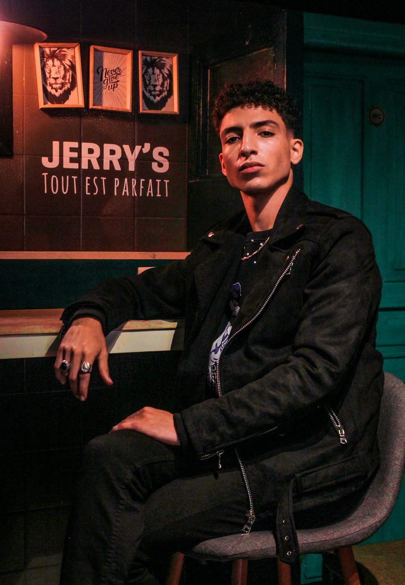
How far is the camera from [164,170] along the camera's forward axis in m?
3.03

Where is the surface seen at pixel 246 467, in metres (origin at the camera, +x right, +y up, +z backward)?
(0.11, -0.43, -1.47)

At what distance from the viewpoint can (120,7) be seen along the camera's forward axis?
113 inches

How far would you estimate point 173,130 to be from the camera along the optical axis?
9.93 feet

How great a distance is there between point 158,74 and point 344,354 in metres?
2.03

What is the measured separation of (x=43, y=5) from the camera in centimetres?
273

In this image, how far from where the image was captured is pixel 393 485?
1545 mm

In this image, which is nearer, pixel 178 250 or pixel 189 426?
pixel 189 426

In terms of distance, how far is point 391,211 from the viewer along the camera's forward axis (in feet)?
8.96

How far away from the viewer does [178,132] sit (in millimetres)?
3035

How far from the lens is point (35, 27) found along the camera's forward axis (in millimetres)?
2734

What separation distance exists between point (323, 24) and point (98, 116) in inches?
43.7

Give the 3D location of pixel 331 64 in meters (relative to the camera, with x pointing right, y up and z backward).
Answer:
(0.57, 1.00, -2.63)

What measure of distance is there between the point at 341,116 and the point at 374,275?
4.44ft

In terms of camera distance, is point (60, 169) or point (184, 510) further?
point (60, 169)

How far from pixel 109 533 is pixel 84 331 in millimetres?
523

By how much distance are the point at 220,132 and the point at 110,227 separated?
1.14m

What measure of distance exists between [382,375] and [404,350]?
3.97 feet

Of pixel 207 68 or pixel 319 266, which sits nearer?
pixel 319 266

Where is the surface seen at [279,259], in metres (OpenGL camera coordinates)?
(0.21, 0.09, -1.62)

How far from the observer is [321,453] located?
58.1 inches
